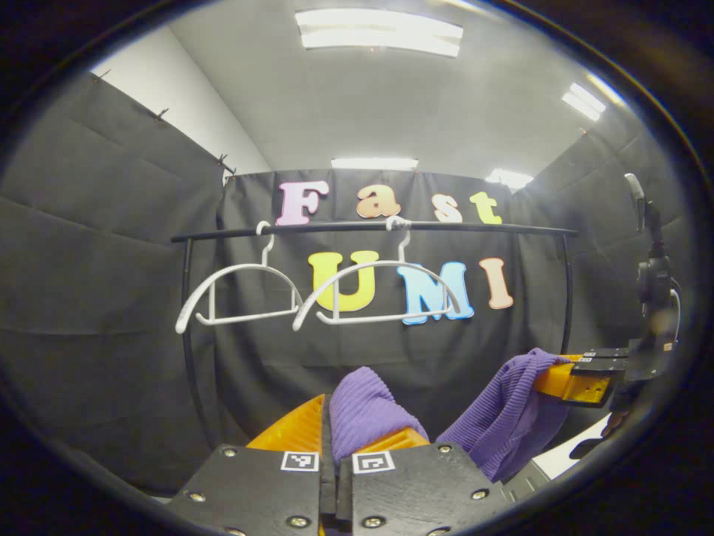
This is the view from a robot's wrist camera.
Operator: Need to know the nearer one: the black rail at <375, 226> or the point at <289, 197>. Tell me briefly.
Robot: The black rail at <375, 226> is nearer the lens.
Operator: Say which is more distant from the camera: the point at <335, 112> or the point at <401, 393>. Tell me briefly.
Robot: My answer is the point at <335, 112>.
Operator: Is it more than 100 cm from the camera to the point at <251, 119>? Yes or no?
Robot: yes
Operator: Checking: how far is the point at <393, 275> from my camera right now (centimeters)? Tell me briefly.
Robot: It's about 112.5 cm away.
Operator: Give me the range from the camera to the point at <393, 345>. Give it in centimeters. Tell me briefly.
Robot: The camera is 95.0 cm from the point at <393, 345>.
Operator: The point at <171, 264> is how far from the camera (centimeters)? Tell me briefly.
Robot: Roughly 82.1 cm from the viewpoint.
